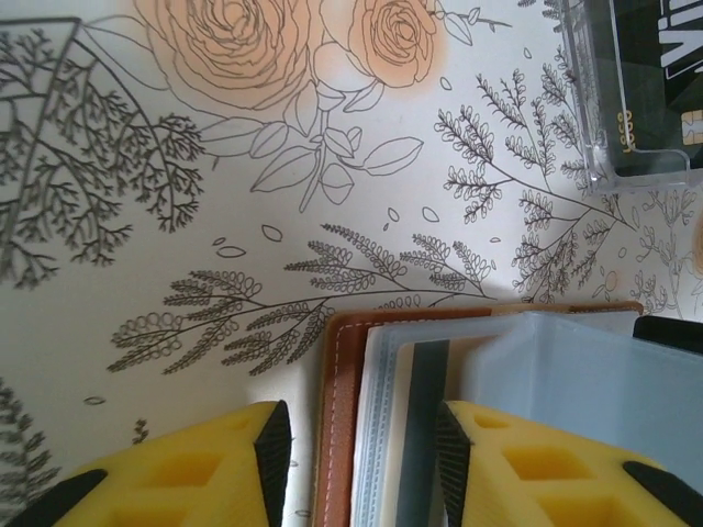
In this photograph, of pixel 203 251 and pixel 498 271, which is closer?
pixel 203 251

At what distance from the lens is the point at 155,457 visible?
0.067 metres

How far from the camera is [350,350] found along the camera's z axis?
0.103 meters

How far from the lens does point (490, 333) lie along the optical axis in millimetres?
126

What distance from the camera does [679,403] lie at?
107 millimetres

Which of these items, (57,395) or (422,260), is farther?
(422,260)

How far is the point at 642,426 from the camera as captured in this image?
114 millimetres

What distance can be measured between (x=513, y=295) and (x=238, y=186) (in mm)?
101

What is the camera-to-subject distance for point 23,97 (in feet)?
0.236

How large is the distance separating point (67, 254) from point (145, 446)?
38 mm

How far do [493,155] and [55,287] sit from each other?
120 mm

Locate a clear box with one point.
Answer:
[589,99]

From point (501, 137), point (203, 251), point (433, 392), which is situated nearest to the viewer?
point (203, 251)

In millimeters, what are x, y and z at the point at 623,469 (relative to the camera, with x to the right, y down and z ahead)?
(39, 30, 61)

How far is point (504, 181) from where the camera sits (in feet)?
0.452

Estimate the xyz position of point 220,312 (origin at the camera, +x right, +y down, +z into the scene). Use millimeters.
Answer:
(-30, 11, 94)

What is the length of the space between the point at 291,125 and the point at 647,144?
0.132 m

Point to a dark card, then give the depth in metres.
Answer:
(648,67), 0.141 metres

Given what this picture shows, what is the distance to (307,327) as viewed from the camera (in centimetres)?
10.6
